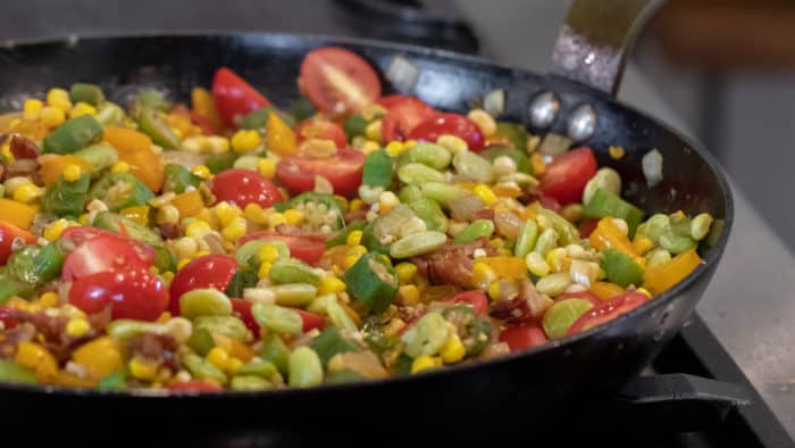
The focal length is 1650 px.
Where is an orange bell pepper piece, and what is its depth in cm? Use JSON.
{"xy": [670, 272], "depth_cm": 50.9}
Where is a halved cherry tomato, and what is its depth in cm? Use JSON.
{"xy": [120, 293], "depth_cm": 45.3}
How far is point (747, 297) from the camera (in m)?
0.571
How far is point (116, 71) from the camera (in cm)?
63.3
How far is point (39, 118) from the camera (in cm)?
58.5
